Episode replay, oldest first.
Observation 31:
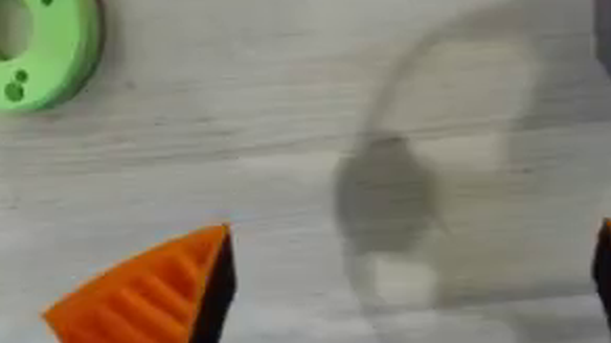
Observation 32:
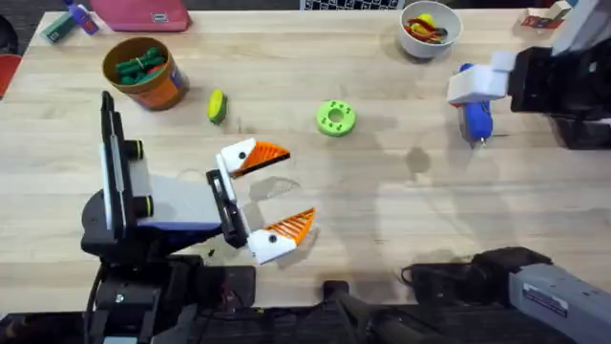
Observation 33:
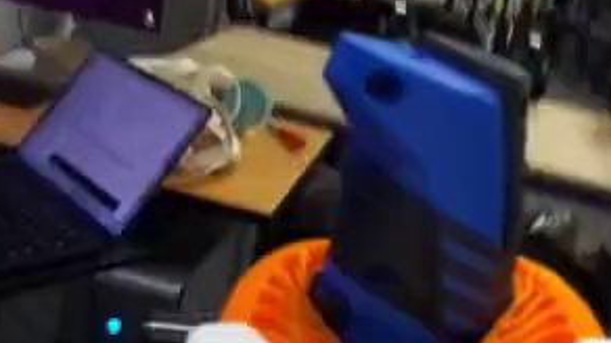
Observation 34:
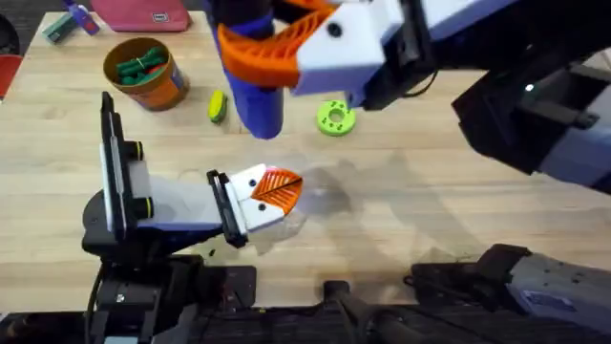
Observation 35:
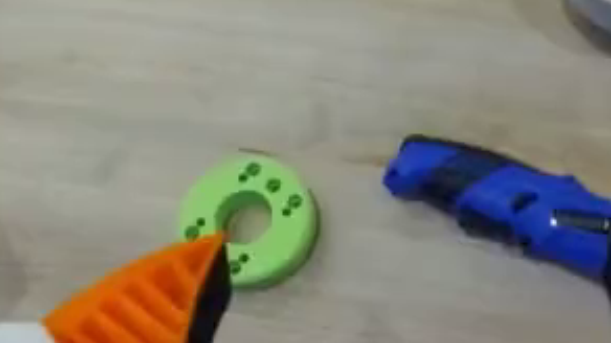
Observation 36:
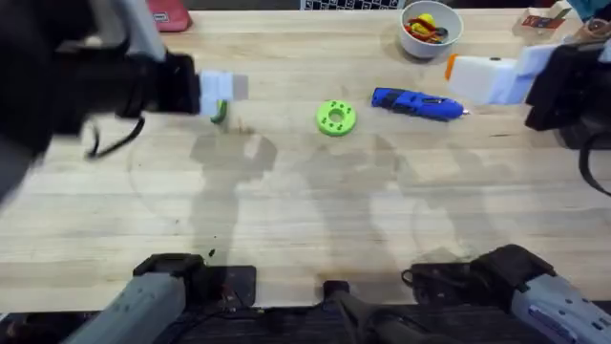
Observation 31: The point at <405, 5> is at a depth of 385 mm.
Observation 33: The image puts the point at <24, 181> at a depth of 1061 mm.
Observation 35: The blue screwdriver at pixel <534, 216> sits 440 mm from the camera.
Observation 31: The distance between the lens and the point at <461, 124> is 385 mm.
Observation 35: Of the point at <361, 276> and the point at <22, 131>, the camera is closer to the point at <361, 276>.
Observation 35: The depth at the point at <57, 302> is 528 mm.
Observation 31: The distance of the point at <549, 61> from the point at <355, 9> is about 101 mm.
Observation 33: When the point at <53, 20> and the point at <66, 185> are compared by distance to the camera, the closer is the point at <66, 185>.
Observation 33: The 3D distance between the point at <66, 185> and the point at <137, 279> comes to 598 mm.
